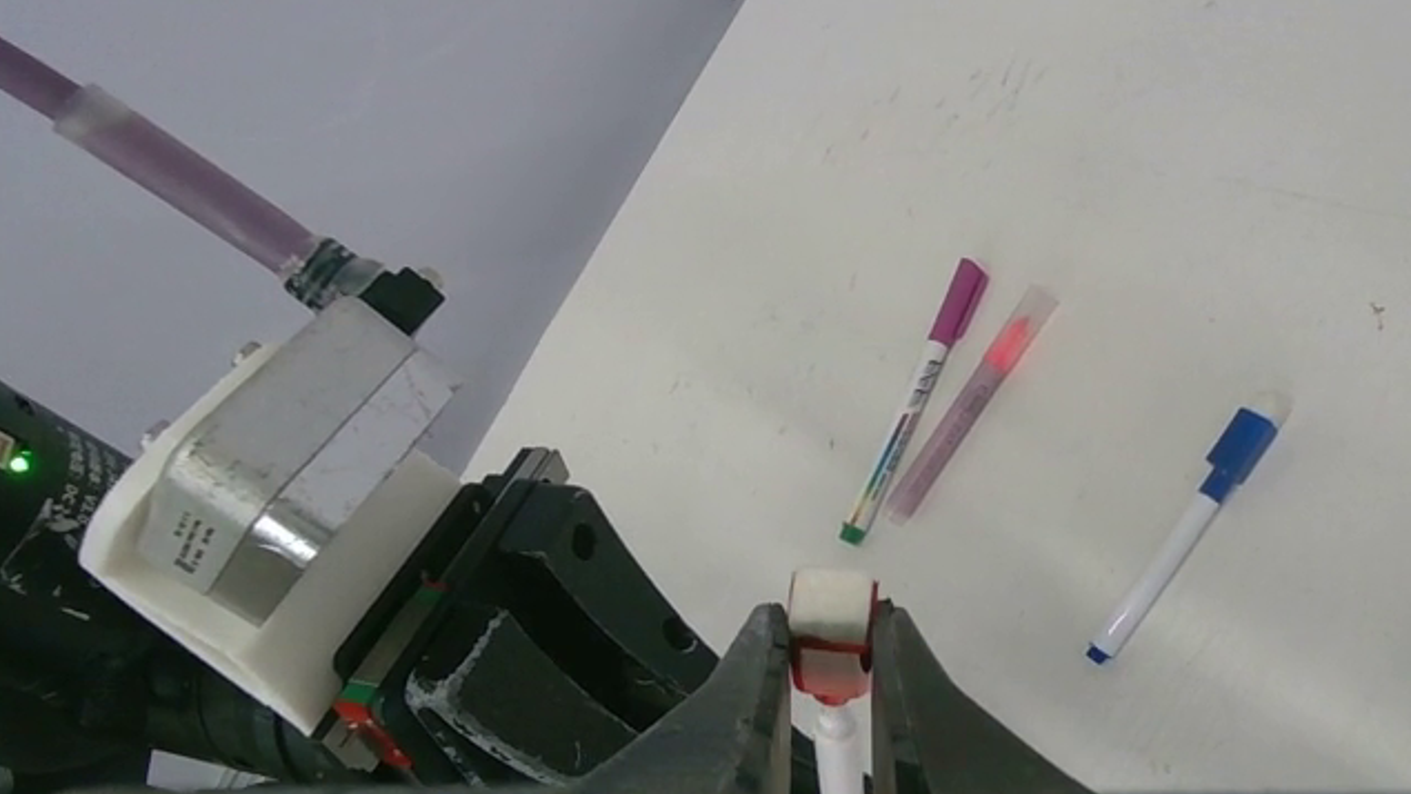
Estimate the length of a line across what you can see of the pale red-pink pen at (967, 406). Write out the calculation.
True size ≈ 11.6 cm
Opposite edges: (891, 516), (1045, 294)
Size in pixels = √((1045 - 891)² + (516 - 294)²) = 270 px
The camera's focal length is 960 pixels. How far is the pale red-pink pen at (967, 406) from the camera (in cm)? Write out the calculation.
Depth = focal length × true size / size in pixels = 960 × 11.6 / 270 = 41.2 cm
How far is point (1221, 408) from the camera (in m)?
0.354
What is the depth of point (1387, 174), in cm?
34.5
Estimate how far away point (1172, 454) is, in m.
0.359
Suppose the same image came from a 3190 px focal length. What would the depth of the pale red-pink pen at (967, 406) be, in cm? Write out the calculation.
Depth = focal length × true size / size in pixels = 3190 × 11.6 / 270 = 137.1 cm
